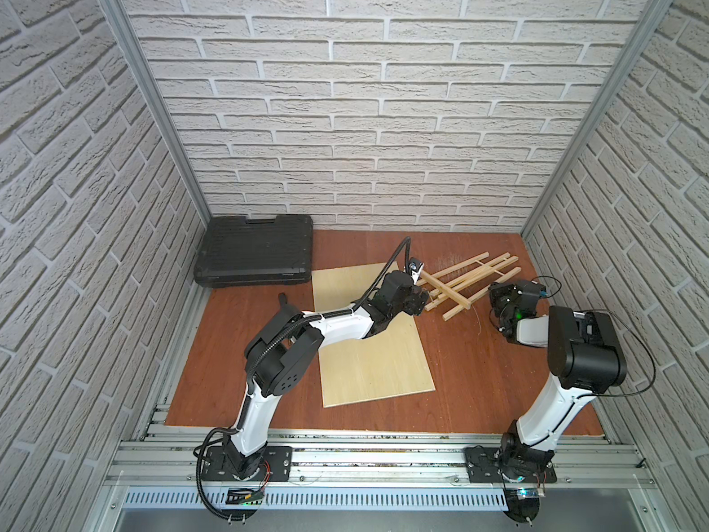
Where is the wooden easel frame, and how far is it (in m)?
(464, 282), 1.048 m
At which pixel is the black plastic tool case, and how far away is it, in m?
(237, 252), 1.073 m
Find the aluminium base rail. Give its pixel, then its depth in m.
(332, 456), 0.776 m
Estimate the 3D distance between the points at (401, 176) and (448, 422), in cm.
74.7
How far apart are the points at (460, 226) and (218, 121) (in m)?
0.897
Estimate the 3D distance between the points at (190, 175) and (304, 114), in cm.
42.6
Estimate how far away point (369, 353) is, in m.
0.928
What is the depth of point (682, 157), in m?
0.664
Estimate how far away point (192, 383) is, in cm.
88.0
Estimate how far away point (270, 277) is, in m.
1.045
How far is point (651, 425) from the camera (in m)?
0.741
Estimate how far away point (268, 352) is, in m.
0.478
